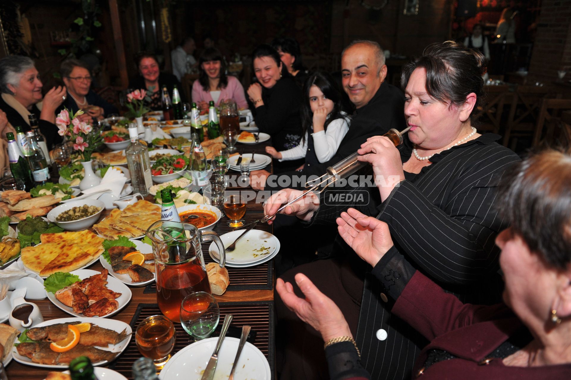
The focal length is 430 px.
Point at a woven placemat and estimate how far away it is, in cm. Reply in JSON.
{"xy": [241, 318], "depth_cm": 92.1}
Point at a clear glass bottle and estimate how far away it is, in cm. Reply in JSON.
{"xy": [138, 163], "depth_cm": 148.6}
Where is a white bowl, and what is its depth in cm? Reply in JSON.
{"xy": [79, 222], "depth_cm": 123.3}
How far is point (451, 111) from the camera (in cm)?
118.0
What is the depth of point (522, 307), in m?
0.697
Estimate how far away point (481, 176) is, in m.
1.079
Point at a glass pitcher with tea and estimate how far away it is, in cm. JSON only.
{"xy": [179, 263], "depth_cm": 89.6}
